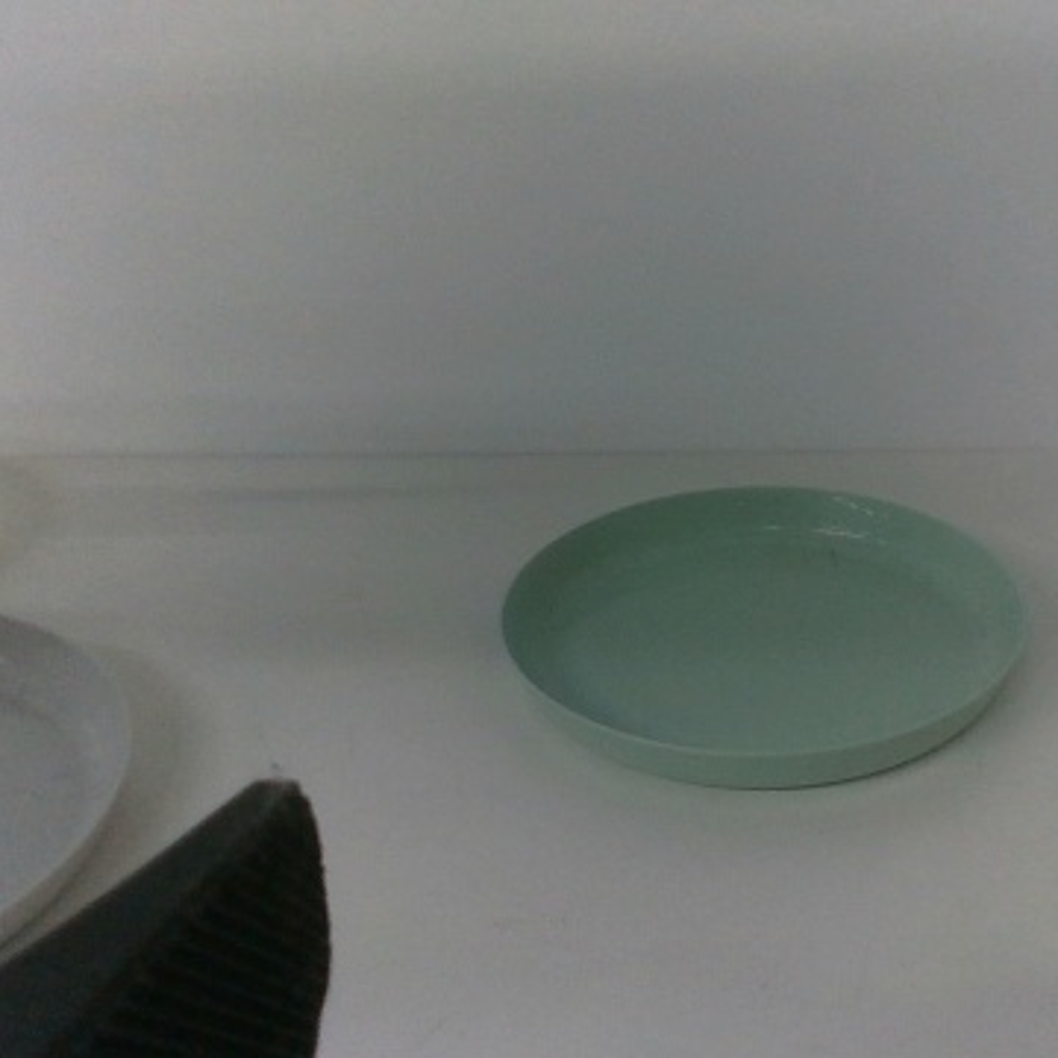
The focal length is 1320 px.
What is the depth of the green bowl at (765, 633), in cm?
46.5
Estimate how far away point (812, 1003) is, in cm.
33.5
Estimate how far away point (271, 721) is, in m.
0.454
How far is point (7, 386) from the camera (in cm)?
66.0
